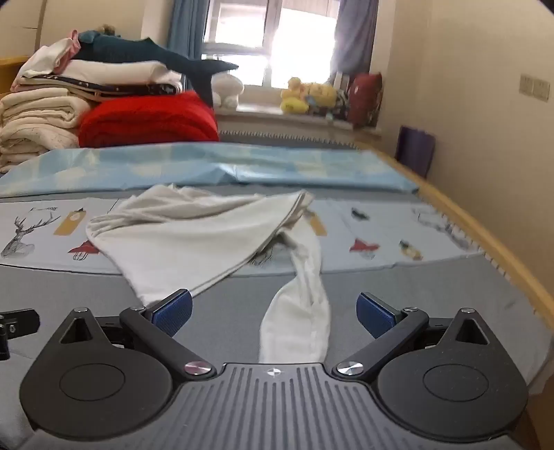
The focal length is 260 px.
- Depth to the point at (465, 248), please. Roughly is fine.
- 26 inches
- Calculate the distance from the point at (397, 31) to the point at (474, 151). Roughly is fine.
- 35 inches
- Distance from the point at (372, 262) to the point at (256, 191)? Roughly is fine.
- 15 inches
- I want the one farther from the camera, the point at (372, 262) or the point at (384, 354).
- The point at (372, 262)
